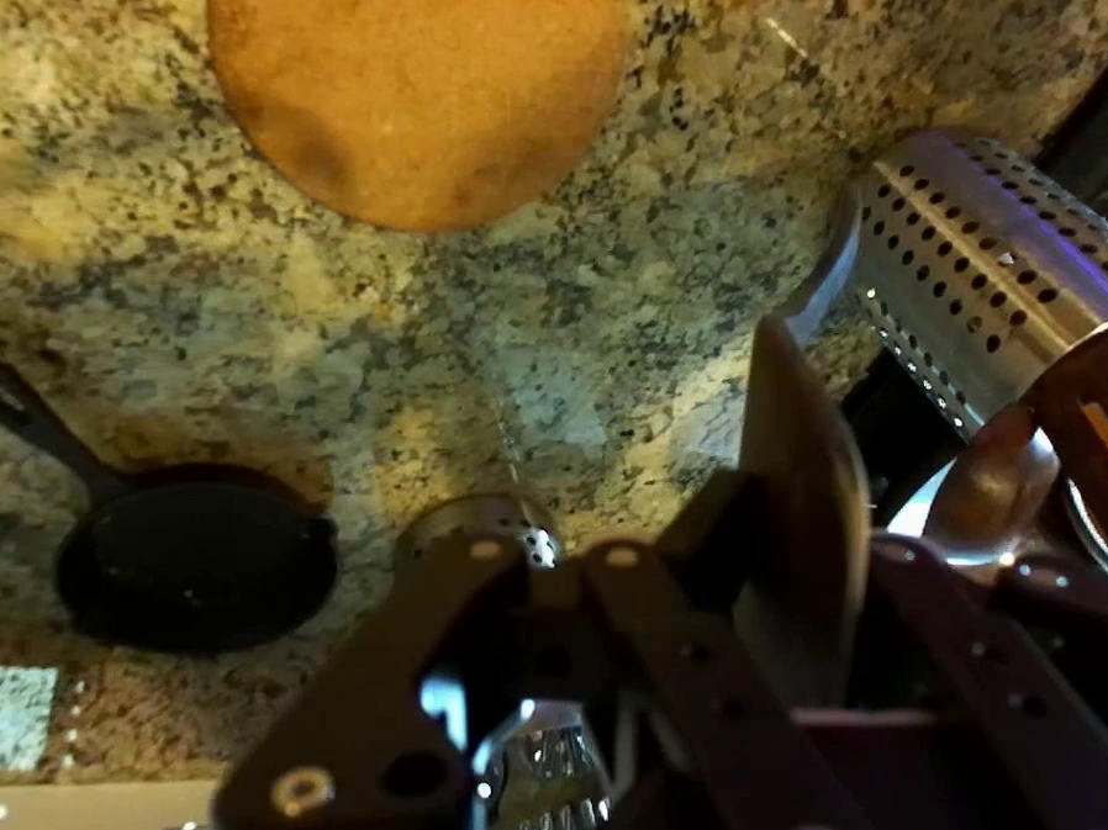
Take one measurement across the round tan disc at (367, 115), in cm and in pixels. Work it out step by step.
Actual size ≈ 16.7 cm
Endpoints: (235, 115), (606, 115)
Apparent size = 606 - 235 = 371 px
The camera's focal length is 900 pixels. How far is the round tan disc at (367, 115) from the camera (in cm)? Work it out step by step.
Distance from the camera = focal length * actual size / apparent size = 900 * 16.7 / 371 = 40.5 cm
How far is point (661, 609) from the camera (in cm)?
11.4
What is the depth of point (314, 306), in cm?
47.2
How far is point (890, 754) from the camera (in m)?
0.093
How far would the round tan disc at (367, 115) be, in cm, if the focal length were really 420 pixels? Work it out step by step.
Distance from the camera = focal length * actual size / apparent size = 420 * 16.7 / 371 = 18.9 cm
